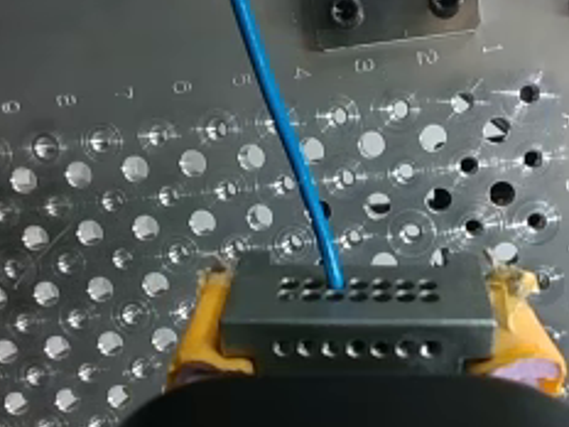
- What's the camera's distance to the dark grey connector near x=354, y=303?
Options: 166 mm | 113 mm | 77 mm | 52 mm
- 113 mm
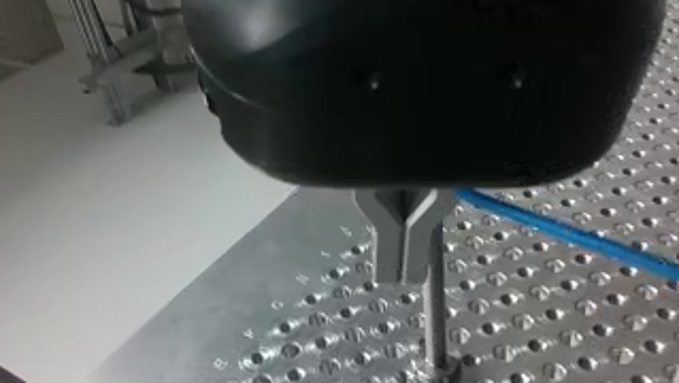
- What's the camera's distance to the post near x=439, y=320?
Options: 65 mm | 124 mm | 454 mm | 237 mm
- 237 mm
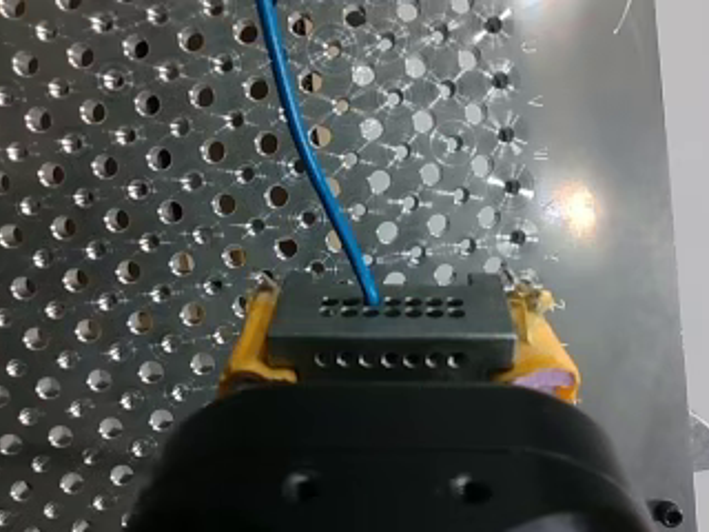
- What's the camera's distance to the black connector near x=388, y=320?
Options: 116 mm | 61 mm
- 116 mm
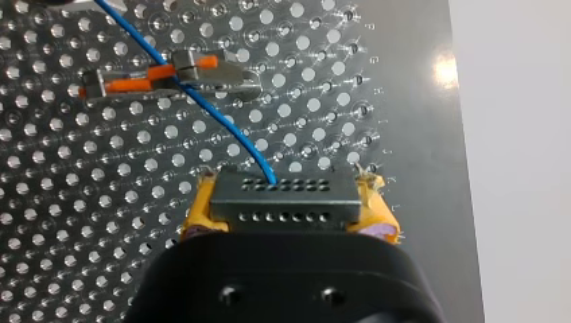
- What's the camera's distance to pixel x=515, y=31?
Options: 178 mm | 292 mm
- 292 mm
